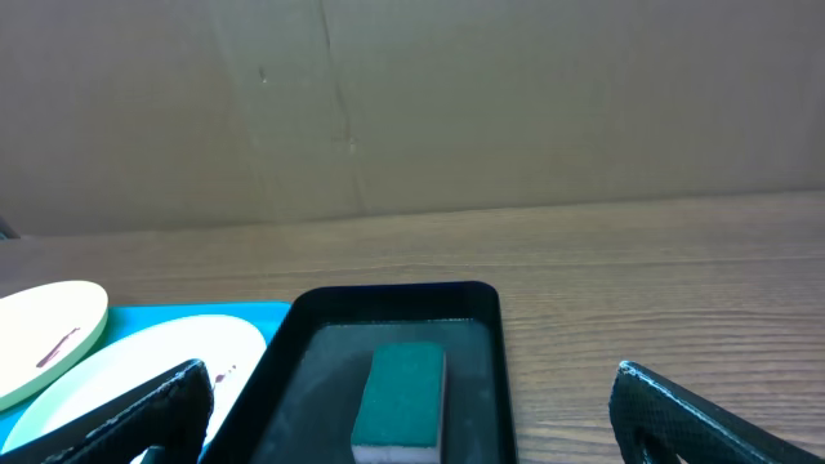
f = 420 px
<question>how far is the wet black tray @ <288, 425> off the gripper centerline, left or right?</question>
<answer>Roughly 9.2 centimetres left for the wet black tray @ <288, 425>.</answer>
<question>sideways + vertical offset from gripper axis to the green sponge @ <396, 432></question>
<answer>Jog 0.8 centimetres left and 15.2 centimetres down.</answer>
<question>In the wrist camera image, does the gripper need to move up or down to point straight at the wet black tray @ <288, 425>?</question>
<answer>It has to go down to point at the wet black tray @ <288, 425>.</answer>
